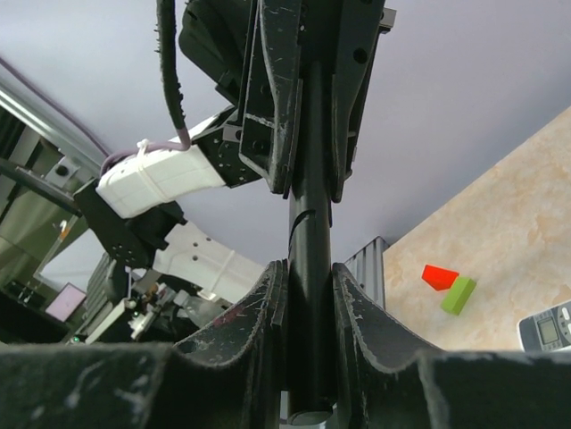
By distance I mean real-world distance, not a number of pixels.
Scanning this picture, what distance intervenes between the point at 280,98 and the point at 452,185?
2.126ft

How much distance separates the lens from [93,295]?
969 millimetres

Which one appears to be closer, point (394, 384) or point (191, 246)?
point (394, 384)

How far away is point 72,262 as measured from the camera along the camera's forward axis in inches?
139.69

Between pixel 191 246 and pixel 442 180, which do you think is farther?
pixel 442 180

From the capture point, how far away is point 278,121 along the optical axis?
16.3 centimetres

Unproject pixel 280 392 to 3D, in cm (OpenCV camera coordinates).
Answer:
(-0.1, 5.2, 11.3)

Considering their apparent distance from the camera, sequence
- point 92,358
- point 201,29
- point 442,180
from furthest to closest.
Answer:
1. point 442,180
2. point 201,29
3. point 92,358

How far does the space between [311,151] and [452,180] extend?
643 mm

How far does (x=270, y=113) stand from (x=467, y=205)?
518 mm

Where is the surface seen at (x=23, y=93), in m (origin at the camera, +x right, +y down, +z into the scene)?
(-0.509, -0.236, 0.800)

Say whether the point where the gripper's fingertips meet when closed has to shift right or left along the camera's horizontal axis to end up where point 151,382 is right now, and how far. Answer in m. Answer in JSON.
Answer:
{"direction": "left", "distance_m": 0.023}

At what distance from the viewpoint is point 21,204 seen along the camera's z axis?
13.138 ft

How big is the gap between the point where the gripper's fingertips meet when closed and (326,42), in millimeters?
117

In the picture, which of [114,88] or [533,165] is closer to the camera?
[533,165]

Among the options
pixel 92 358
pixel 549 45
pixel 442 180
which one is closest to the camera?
pixel 92 358

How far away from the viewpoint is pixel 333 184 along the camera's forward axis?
0.159 metres

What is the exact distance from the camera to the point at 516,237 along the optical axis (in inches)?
18.91

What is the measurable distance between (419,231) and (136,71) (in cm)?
59.8

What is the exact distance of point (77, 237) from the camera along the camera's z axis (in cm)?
350.7

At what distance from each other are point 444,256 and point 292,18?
0.493 metres

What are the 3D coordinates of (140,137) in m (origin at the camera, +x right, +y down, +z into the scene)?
(-0.288, -0.155, 0.803)

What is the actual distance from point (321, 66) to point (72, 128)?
0.778 meters

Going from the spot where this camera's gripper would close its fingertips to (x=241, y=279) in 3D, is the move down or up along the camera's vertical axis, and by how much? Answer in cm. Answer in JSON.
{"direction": "down", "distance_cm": 6.6}

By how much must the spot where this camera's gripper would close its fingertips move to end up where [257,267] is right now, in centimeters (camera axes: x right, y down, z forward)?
(-4.9, 5.4, 40.5)

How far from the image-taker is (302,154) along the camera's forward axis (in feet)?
0.531

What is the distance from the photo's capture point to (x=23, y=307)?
4107mm
